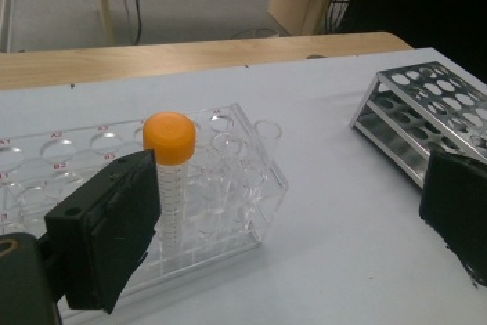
**Question:** open gripper how much for the orange cap, in meters?
**Answer:** 0.020 meters

**Question:** Find the depth of the orange cap. Report lengths in meters.
**Answer:** 0.119 meters

